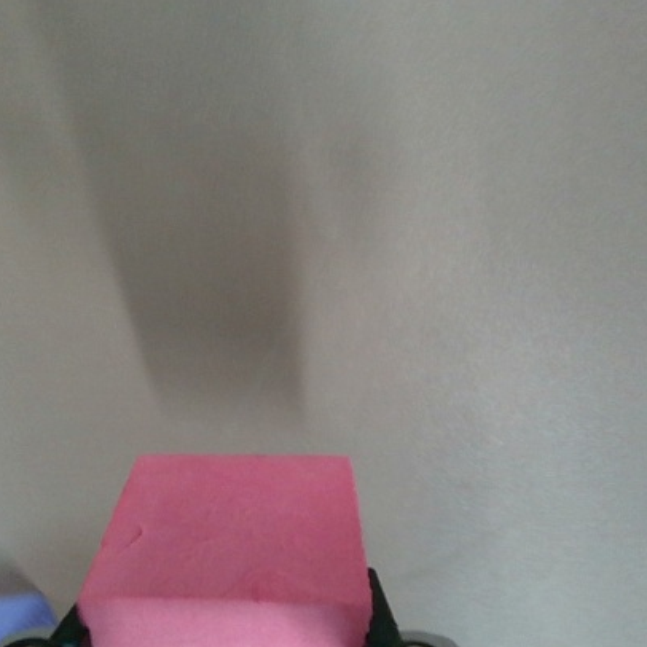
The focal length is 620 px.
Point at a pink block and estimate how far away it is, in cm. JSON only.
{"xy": [227, 593], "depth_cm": 12.1}
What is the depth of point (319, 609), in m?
0.119
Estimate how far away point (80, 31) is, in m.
0.216
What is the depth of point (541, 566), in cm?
26.8
